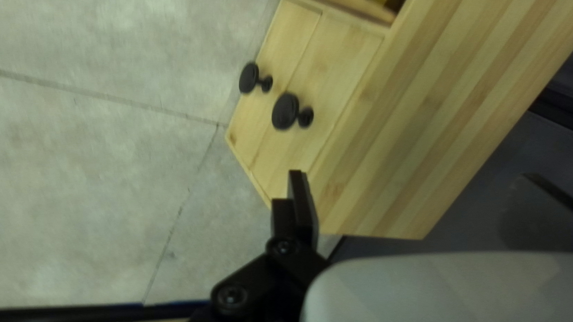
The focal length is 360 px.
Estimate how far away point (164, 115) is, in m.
0.372
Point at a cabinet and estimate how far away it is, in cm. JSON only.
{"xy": [439, 106], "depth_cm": 27.2}
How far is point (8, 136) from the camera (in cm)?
32.7
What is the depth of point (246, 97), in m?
0.370
